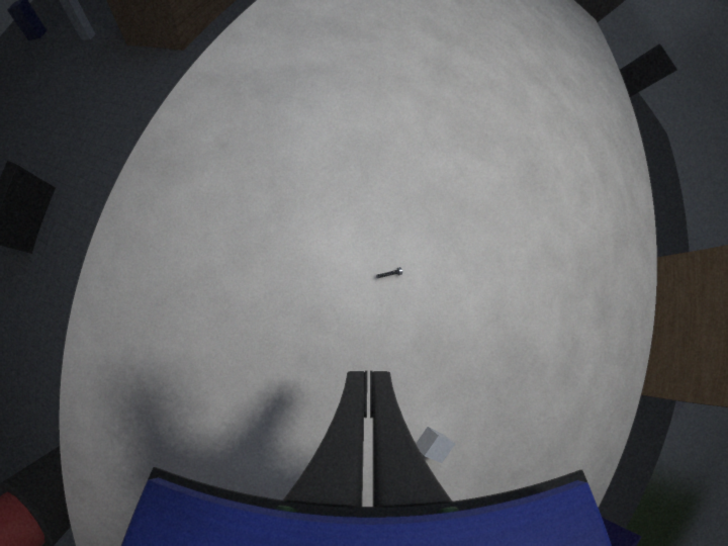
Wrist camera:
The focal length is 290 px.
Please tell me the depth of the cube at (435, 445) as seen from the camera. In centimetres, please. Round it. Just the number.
18
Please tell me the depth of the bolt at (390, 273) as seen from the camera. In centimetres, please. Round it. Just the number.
20
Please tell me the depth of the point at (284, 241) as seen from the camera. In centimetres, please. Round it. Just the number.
19
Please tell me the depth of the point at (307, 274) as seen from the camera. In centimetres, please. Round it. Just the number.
19
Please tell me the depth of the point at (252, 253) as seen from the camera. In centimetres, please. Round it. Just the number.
18
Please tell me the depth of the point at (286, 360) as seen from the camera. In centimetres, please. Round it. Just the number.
18
